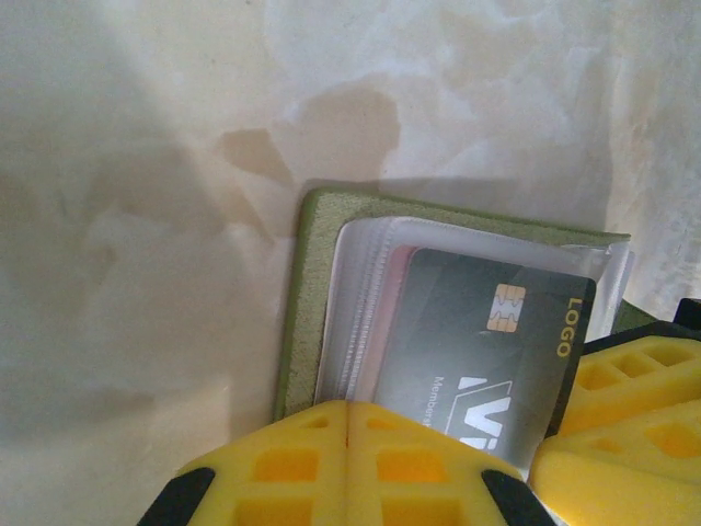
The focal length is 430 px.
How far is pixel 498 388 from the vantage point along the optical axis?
0.105 m

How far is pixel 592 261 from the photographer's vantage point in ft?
0.370

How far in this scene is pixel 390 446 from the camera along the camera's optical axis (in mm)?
71

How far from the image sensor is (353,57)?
8.0 centimetres

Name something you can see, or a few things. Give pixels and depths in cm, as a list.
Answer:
- marbled tabletop [131,219]: 6.4 cm
- olive-green card holder [298,313]: 8.5 cm
- pinkish card [389,292]: 9.0 cm
- dark credit card [471,328]: 9.9 cm

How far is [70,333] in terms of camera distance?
62mm

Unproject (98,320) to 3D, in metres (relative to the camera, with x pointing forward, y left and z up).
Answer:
(0.064, 0.037, -0.008)

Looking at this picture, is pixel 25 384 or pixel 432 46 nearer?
pixel 25 384

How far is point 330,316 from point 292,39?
5.1 centimetres

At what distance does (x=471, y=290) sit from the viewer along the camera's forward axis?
97 mm

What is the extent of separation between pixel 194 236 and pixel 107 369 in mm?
25

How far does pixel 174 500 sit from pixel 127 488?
2.5 cm

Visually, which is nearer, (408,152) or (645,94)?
(408,152)

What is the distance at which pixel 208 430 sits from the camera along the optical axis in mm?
82

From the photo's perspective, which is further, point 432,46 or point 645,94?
point 645,94

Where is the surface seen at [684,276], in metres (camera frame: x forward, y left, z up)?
(0.282, -0.225, -0.007)

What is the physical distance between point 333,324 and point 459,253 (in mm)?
32

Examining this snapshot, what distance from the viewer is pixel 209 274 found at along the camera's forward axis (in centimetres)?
7.4
